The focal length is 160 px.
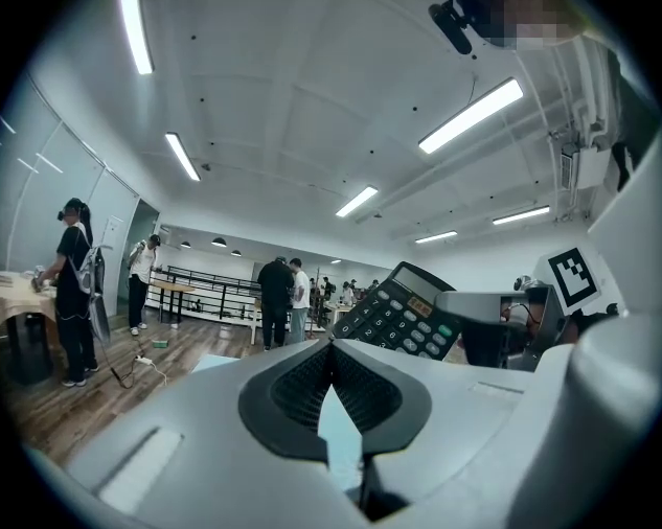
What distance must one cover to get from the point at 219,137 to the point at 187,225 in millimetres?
2125

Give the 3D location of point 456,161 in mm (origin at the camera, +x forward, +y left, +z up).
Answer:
(1966, -2135, 1754)

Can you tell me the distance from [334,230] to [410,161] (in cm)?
266.0

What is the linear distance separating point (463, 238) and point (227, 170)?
6890 millimetres

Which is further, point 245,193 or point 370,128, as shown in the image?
point 245,193

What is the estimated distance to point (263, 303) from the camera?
2.48m

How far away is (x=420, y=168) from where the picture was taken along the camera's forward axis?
2.45 metres

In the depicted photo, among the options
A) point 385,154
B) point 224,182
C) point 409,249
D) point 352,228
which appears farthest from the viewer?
point 409,249

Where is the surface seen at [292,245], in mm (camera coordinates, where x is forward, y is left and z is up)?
(3987, 999, 501)

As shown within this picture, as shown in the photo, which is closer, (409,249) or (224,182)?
(224,182)

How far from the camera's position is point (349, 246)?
15.295 feet

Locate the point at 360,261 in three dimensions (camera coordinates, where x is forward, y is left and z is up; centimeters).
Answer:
(476.2, -89.5, 8.0)

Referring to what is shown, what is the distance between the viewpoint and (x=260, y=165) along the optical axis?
9.655 ft

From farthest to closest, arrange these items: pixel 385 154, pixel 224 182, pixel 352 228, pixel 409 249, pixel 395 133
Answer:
pixel 409 249, pixel 352 228, pixel 224 182, pixel 385 154, pixel 395 133

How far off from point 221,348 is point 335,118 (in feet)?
12.98

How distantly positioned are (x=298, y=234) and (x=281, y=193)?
1.21 metres

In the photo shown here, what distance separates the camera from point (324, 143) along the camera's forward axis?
7.672 ft

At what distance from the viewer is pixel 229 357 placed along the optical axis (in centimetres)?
188.4

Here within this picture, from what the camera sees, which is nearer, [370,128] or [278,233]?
[370,128]

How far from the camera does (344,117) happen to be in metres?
1.81

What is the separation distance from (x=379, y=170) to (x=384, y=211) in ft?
4.62

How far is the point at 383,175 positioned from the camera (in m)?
2.85

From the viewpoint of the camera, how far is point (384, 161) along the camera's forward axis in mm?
2515
